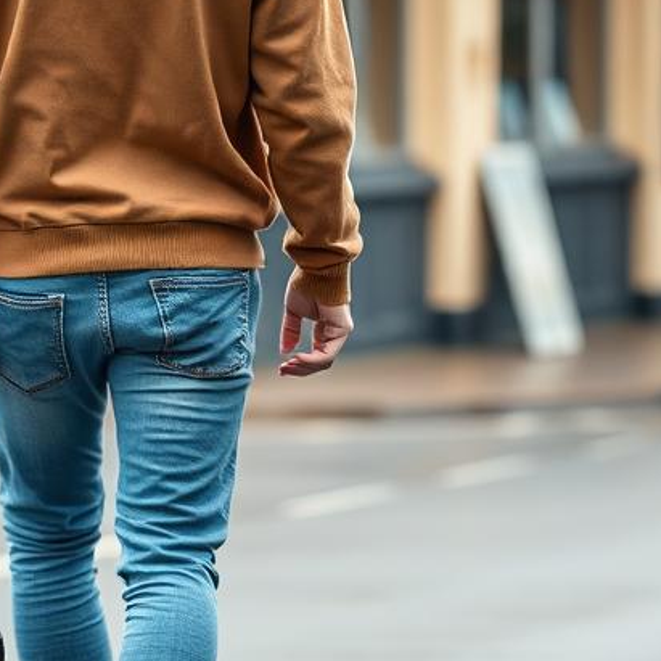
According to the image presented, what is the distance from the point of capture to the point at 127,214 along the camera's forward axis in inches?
215

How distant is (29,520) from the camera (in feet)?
18.5

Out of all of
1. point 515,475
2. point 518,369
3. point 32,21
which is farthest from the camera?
point 518,369

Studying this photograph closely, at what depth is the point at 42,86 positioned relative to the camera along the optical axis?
5.51m

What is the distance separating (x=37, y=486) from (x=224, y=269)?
0.46 m

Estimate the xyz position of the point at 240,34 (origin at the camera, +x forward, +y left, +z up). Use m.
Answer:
(5.53, 0.14, 0.47)

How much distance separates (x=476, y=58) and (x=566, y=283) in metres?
1.58

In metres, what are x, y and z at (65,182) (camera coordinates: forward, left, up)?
(5.49, 0.42, 0.23)

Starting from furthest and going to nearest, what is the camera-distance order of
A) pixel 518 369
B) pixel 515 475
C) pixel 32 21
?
pixel 518 369
pixel 515 475
pixel 32 21

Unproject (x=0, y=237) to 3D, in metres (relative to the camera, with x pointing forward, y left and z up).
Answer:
(5.57, 0.53, 0.15)

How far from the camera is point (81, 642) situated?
225 inches

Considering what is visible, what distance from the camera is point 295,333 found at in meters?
5.74

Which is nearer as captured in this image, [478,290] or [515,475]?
[515,475]

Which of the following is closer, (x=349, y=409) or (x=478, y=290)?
(x=349, y=409)

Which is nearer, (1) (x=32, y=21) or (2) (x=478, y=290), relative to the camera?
(1) (x=32, y=21)

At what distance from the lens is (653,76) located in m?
22.6

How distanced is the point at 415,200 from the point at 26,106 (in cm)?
1493

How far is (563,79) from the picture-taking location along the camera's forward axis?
22411 millimetres

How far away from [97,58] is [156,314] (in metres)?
0.41

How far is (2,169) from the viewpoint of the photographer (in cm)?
557

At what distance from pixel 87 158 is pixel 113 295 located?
22 cm

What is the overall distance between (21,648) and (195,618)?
35 centimetres

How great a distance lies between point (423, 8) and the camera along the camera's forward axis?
2063 centimetres
